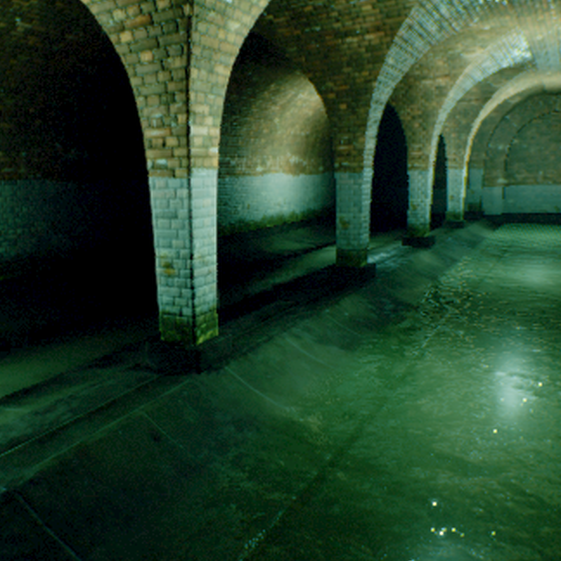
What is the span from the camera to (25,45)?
310 inches

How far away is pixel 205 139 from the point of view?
5.03 m

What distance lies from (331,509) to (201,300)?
2.21m

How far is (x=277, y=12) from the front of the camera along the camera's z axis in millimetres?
8219

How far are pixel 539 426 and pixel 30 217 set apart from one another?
8020mm

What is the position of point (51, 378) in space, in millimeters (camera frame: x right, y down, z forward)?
(-2591, 1098, 5894)

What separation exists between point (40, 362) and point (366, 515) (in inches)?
185

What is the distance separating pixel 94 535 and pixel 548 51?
13.7 metres

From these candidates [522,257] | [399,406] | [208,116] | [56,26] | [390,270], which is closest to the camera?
[208,116]

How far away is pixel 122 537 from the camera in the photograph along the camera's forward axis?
125 inches

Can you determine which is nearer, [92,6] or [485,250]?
[92,6]

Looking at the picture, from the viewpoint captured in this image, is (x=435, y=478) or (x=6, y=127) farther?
(x=6, y=127)

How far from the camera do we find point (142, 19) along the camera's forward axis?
4535mm

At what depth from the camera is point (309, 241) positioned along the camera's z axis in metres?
18.3

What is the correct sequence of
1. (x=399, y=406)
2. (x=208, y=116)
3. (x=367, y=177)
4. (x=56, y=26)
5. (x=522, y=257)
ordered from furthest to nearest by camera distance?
(x=522, y=257), (x=367, y=177), (x=56, y=26), (x=399, y=406), (x=208, y=116)

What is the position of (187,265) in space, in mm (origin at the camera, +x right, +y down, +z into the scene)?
(-885, -140, 5076)

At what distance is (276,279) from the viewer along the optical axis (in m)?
12.6

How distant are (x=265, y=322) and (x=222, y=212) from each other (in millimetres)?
8562

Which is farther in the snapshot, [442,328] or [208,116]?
[442,328]

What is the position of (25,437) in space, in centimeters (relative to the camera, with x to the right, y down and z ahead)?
(-185, 113, 375)

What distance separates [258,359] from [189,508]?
7.66 ft

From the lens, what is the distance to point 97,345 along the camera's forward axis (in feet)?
24.8

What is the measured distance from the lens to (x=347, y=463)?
4.57m
